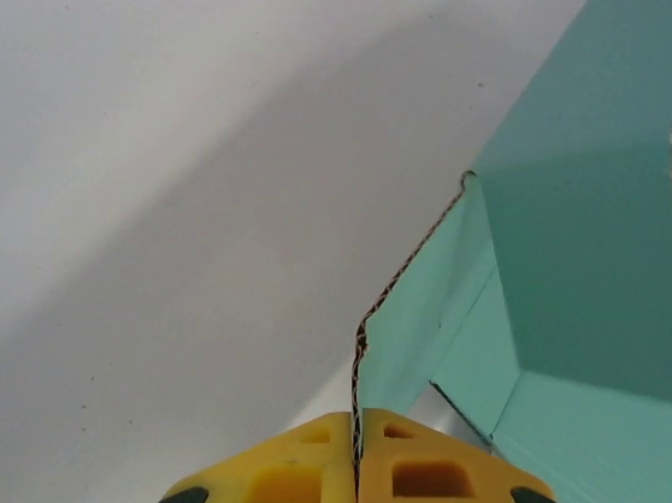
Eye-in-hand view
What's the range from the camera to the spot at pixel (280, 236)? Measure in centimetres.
22.8 centimetres
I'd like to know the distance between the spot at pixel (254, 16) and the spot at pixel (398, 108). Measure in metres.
0.100 metres
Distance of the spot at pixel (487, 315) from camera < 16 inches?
yep
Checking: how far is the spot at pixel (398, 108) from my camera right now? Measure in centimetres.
26.6 centimetres
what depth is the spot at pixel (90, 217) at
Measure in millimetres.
219 millimetres
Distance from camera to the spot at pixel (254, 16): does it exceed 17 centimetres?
yep
